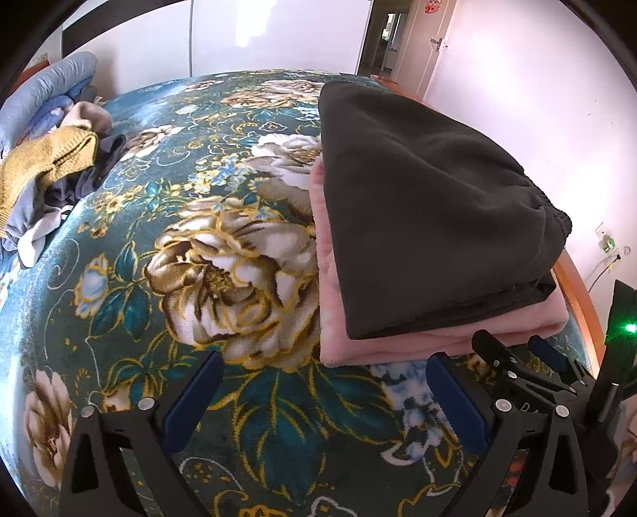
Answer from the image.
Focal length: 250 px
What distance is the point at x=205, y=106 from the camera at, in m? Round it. Approx. 0.48 m
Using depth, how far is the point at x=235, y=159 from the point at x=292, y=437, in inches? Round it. Approx. 15 in
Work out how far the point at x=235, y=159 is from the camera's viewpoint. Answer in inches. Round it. Approx. 13 in
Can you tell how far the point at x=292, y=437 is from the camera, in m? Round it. Approx. 0.15 m
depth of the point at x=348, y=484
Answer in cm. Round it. Approx. 13 cm
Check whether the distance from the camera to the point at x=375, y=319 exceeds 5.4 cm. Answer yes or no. Yes
